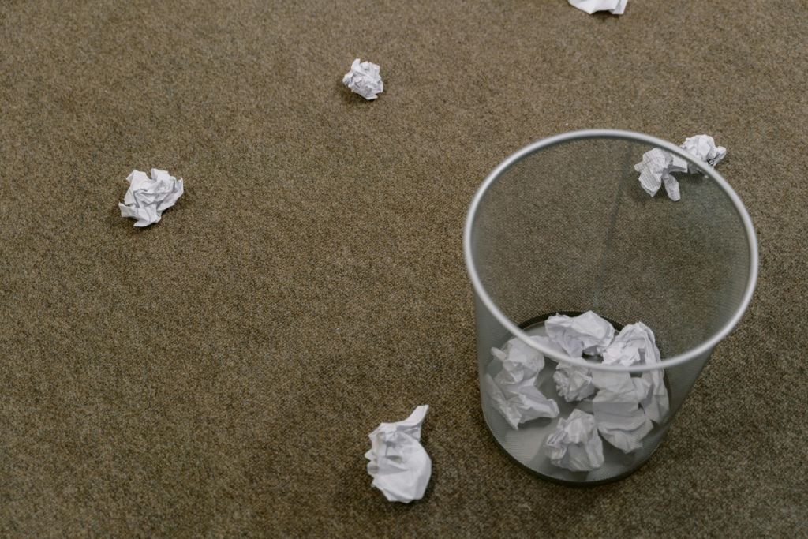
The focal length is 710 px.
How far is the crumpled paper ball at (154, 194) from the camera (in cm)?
118.4
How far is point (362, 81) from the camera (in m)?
1.28
